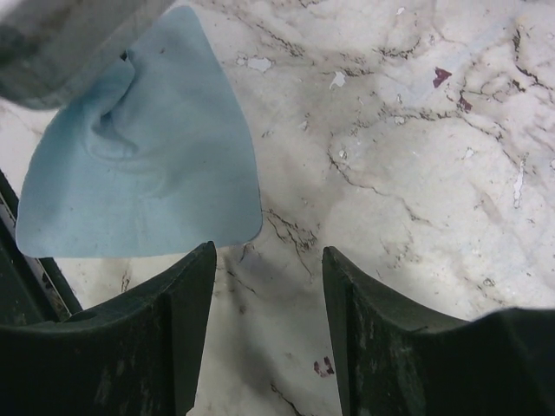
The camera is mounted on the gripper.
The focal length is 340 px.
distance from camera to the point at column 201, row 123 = 6.9 inches
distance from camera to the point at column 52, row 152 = 7.1 inches
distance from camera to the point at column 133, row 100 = 7.4 inches
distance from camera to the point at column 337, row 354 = 4.2 inches
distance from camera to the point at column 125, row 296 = 3.6 inches
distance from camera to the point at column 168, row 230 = 6.8 inches
